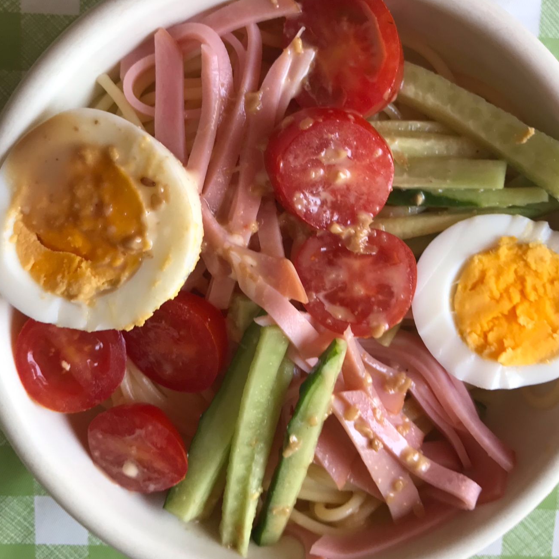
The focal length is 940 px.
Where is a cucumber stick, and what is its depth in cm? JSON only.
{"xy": [254, 436], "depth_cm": 25.5}
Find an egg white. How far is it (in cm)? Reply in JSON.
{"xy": [443, 286], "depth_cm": 25.9}
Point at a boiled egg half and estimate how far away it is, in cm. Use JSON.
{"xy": [505, 302], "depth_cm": 25.6}
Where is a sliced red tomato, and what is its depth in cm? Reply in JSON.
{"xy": [348, 49], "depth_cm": 25.1}
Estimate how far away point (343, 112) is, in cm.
24.9
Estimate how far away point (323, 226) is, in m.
0.253
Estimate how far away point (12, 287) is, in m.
0.237
